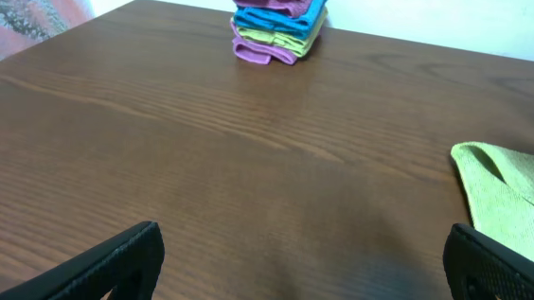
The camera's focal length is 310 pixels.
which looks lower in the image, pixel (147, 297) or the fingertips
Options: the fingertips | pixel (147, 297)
pixel (147, 297)
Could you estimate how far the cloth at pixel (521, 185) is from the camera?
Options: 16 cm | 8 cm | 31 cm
31 cm
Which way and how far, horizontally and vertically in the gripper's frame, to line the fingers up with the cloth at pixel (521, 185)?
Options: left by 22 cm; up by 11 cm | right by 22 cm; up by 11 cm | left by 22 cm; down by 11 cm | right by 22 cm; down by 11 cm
right by 22 cm; down by 11 cm
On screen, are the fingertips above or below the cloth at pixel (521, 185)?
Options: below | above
below
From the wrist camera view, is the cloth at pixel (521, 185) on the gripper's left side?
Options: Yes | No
No
